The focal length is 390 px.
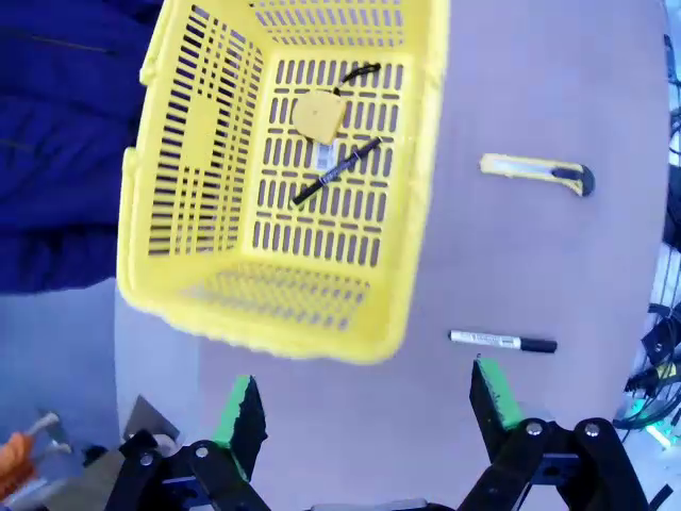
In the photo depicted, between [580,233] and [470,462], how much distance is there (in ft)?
1.07

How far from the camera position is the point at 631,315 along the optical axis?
0.39m

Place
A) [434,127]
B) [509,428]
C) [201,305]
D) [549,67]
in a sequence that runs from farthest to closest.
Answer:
[549,67] > [201,305] > [434,127] > [509,428]

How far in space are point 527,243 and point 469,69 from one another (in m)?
0.22

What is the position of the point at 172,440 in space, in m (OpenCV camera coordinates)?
(-0.820, 0.896, 1.645)

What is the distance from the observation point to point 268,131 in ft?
1.54

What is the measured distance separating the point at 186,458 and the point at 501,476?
0.279 ft

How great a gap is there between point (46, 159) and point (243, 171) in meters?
0.25

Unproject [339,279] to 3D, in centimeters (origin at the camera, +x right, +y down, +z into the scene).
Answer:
(0.2, 2.3, 43.7)

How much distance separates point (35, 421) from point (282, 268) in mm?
2904

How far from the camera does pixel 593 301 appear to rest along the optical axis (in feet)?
1.31

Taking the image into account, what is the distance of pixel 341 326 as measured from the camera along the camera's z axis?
306mm

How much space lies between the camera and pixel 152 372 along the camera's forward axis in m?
1.64

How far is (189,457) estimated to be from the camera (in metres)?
0.09

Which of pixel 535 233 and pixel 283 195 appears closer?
pixel 535 233

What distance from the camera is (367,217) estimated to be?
1.480 feet

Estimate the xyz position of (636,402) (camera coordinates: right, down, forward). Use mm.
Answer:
(528, 255, 501)

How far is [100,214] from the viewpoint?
482 millimetres

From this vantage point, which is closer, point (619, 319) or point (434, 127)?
point (434, 127)

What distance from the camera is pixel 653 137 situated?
35.9 centimetres

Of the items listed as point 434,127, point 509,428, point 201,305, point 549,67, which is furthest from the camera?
point 549,67

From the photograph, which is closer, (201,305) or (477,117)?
(201,305)

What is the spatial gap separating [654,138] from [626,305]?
22.0cm
